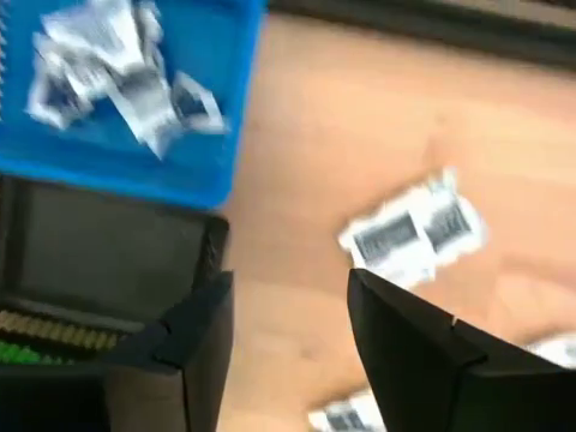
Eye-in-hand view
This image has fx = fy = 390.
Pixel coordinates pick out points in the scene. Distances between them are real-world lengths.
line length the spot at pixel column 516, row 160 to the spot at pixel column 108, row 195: 24.6 centimeters
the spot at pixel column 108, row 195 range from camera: 22.3 centimeters
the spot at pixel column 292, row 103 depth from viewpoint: 22.6 centimeters
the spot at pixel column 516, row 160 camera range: 24.5 centimeters
